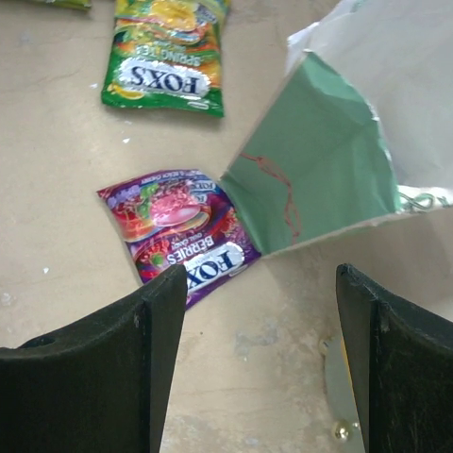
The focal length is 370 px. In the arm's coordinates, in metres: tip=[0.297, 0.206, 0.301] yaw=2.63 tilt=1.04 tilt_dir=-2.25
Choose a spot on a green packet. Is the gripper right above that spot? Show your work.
Green packet: at (164, 61)
Spot straight below the gripper: (195, 275)
Gap right in the image ≈ -0.041 m
Gap up in the image ≈ 0.238 m
Image right, in the arm's axes = (cos(yaw), sin(yaw)) = (cos(2.63), sin(2.63)) = (-0.872, 0.490)
Image up, in the arm's axes = (-sin(yaw), cos(yaw)) = (-0.490, -0.872)
Move = gap right × image right + gap up × image up = -0.041 × (-0.872, 0.490) + 0.238 × (-0.490, -0.872) = (-0.081, -0.228) m
New position = tip + move = (0.297, 0.206) + (-0.081, -0.228) = (0.216, -0.022) m
Distance to move = √((-0.081)² + (-0.228)²) = 0.242 m
Lined up (within 0.02 m)? 0.242 ≥ 0.02, so no
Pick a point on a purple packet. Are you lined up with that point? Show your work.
Purple packet: at (176, 219)
Spot straight below the gripper: (195, 275)
Gap right in the image ≈ -0.022 m
Gap up in the image ≈ 0.059 m
Image right, in the arm's axes = (cos(yaw), sin(yaw)) = (cos(2.63), sin(2.63)) = (-0.872, 0.490)
Image up, in the arm's axes = (-sin(yaw), cos(yaw)) = (-0.490, -0.872)
Move = gap right × image right + gap up × image up = -0.022 × (-0.872, 0.490) + 0.059 × (-0.490, -0.872) = (-0.010, -0.062) m
New position = tip + move = (0.297, 0.206) + (-0.010, -0.062) = (0.287, 0.144) m
Distance to move = √((-0.010)² + (-0.062)²) = 0.063 m
Lined up (within 0.02 m)? 0.063 ≥ 0.02, so no
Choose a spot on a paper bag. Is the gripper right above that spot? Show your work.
Paper bag: at (413, 106)
Spot straight below the gripper: (195, 275)
Gap right in the image ≈ 0.220 m
Gap up in the image ≈ 0.181 m
Image right, in the arm's axes = (cos(yaw), sin(yaw)) = (cos(2.63), sin(2.63)) = (-0.872, 0.490)
Image up, in the arm's axes = (-sin(yaw), cos(yaw)) = (-0.490, -0.872)
Move = gap right × image right + gap up × image up = 0.220 × (-0.872, 0.490) + 0.181 × (-0.490, -0.872) = (-0.281, -0.050) m
New position = tip + move = (0.297, 0.206) + (-0.281, -0.050) = (0.016, 0.156) m
Distance to move = √((-0.281)² + (-0.050)²) = 0.285 m
Lined up (within 0.02 m)? 0.285 ≥ 0.02, so no
